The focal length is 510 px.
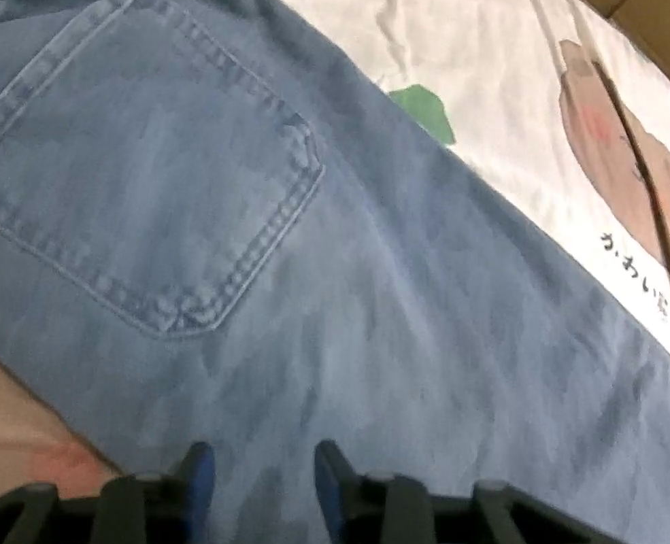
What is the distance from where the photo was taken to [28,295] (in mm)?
165

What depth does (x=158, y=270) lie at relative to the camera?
18.2 centimetres

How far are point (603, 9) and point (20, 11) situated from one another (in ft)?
2.019

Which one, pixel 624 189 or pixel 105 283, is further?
pixel 624 189

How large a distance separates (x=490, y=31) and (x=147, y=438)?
37.9cm

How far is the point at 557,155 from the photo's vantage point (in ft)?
1.150

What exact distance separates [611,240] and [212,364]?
12.59 inches

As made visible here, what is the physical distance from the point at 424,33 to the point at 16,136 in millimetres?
272

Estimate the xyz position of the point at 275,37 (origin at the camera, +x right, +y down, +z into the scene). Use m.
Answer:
(-0.028, -0.124, 0.247)

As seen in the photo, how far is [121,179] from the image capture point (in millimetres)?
189

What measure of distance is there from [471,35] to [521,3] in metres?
0.110

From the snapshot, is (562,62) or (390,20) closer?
(390,20)

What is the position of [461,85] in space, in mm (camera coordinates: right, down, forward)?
(89, -127, 323)

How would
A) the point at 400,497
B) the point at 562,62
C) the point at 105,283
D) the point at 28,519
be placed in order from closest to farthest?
the point at 28,519
the point at 400,497
the point at 105,283
the point at 562,62

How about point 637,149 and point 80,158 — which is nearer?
point 80,158

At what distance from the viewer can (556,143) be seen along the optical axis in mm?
353

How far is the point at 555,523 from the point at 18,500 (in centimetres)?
9.9

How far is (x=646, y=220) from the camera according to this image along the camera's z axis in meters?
0.377

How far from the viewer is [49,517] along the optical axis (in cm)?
7.1

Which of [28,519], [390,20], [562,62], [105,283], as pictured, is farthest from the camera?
[562,62]

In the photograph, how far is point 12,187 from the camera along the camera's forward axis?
0.172m

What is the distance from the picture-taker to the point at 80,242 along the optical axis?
0.175 metres

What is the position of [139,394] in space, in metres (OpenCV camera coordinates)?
(-0.070, 0.044, 0.168)
